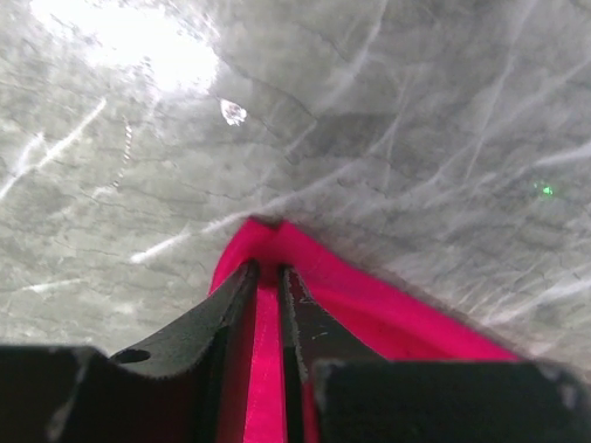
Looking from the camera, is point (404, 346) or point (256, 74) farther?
point (404, 346)

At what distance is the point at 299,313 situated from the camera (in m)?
0.099

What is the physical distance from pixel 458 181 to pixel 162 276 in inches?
4.00

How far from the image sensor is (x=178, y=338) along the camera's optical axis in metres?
0.084

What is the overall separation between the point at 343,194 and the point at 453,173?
3.2cm

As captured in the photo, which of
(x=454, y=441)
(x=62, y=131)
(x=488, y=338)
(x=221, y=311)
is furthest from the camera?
(x=488, y=338)

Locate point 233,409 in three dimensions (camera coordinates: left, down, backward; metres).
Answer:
(0.014, 0.043, -0.105)

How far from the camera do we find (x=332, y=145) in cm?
12.5

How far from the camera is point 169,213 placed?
14.1cm

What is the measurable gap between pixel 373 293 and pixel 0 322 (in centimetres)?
14.5

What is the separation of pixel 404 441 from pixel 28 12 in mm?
120

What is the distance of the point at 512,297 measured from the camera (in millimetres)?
162

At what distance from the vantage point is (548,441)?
31 mm

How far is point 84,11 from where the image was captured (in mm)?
104

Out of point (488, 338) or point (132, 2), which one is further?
point (488, 338)

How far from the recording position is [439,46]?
0.108 meters

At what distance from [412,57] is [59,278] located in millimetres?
137

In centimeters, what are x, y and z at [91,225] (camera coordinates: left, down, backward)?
(6.5, 0.1, -14.5)

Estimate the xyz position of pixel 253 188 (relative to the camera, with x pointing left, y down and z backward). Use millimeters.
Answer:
(12, -10, -135)

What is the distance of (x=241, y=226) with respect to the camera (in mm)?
144

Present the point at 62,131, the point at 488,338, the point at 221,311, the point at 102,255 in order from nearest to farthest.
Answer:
the point at 221,311 → the point at 62,131 → the point at 102,255 → the point at 488,338

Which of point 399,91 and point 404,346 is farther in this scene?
point 404,346

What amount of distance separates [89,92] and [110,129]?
0.43 inches
